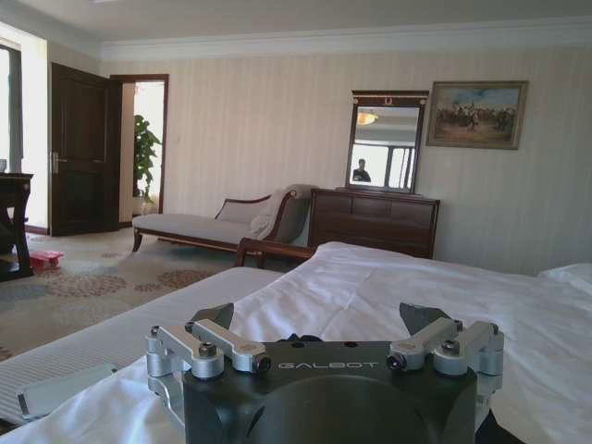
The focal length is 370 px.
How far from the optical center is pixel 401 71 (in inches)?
139.77

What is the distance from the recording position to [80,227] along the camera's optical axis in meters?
4.531

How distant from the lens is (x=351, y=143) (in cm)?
371.5

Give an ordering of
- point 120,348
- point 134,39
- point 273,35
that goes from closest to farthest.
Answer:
point 120,348 → point 273,35 → point 134,39

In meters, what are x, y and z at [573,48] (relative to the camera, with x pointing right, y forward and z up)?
(2.339, 3.079, 1.511)

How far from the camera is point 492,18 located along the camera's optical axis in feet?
10.356

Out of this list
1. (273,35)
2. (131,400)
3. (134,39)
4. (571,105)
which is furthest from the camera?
(134,39)

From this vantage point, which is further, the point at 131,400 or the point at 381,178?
the point at 381,178

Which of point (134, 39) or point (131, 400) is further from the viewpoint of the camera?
point (134, 39)

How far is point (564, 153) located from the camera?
3.167m

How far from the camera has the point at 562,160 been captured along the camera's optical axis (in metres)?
3.178

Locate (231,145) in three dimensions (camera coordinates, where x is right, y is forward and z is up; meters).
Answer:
(-0.763, 4.232, 0.938)

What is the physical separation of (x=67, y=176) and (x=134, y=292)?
8.138ft

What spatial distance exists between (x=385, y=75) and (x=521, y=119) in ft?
4.292

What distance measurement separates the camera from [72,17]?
3.915 metres

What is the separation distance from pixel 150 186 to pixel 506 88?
4344 mm

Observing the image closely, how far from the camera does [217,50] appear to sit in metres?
4.171

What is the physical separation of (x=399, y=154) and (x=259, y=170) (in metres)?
1.538

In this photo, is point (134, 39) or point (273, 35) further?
point (134, 39)

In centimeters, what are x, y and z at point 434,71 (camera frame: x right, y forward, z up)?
(130.2, 345.2, 147.4)

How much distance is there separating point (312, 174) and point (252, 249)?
2044 mm

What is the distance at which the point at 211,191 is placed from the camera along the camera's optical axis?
14.349ft

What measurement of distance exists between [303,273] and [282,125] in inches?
116.80
